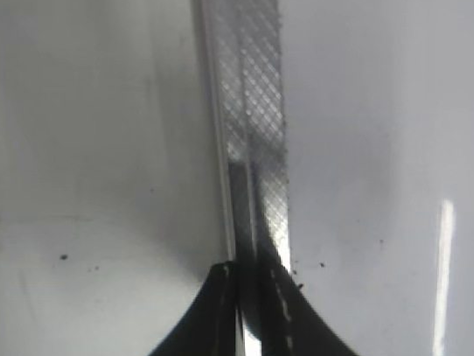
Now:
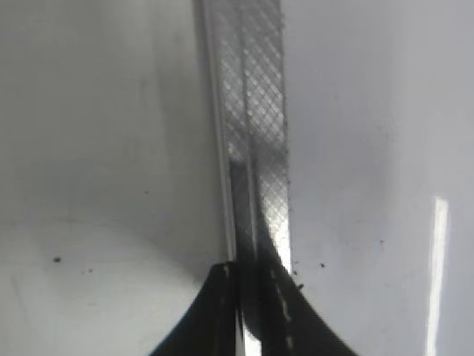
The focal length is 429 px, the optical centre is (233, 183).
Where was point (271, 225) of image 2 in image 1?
[271, 224]
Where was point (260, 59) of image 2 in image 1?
[258, 58]
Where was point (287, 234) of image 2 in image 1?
[286, 234]
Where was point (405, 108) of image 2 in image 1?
[404, 107]
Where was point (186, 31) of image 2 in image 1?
[185, 32]
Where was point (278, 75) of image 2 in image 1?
[276, 75]
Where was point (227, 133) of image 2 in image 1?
[226, 133]
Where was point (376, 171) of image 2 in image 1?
[375, 170]
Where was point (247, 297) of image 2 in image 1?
[247, 297]
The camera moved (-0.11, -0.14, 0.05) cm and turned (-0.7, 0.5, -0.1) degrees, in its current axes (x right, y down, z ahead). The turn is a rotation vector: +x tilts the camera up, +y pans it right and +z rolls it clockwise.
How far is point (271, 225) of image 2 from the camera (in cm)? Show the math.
Same point in image 1: (271, 224)
Lens distortion: small
Without the rotation = (271, 224) rotated by (0.7, -0.5, 0.1) degrees = (267, 219)
Parallax in y = 219 − 225 = -6 px, too small to triangulate
Estimated depth ≈ 11.3 cm
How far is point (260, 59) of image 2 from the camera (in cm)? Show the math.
Same point in image 1: (258, 58)
Lens distortion: small
Without the rotation = (258, 58) rotated by (0.7, -0.5, 0.1) degrees = (255, 52)
Parallax in y = 52 − 59 = -7 px, too small to triangulate
Estimated depth ≈ 10.2 cm
